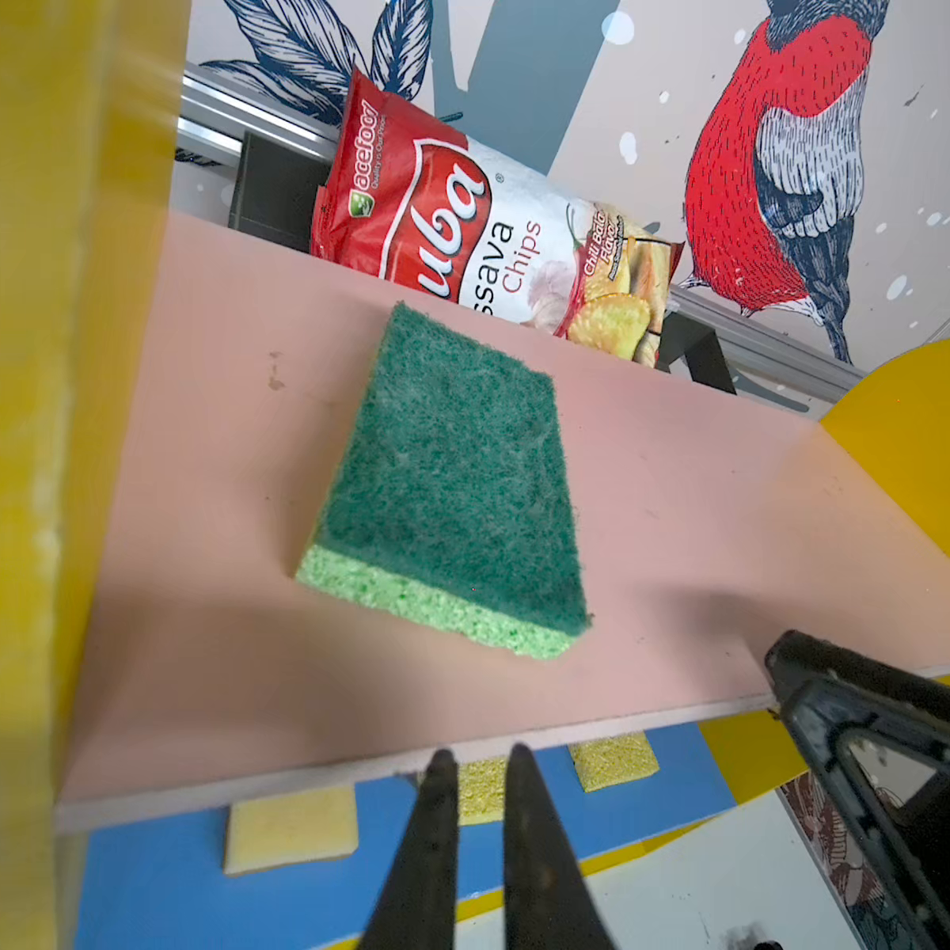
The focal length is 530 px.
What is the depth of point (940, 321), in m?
0.651
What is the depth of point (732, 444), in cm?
32.4
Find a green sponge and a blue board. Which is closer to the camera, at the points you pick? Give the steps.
Green sponge: at (442, 539), depth ≈ 13.1 cm
Blue board: at (157, 892), depth ≈ 27.7 cm
Comparison: 13.1 < 27.7
Closer to the camera: green sponge
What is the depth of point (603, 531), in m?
0.200
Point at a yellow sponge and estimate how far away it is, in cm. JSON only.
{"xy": [617, 760], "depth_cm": 43.8}
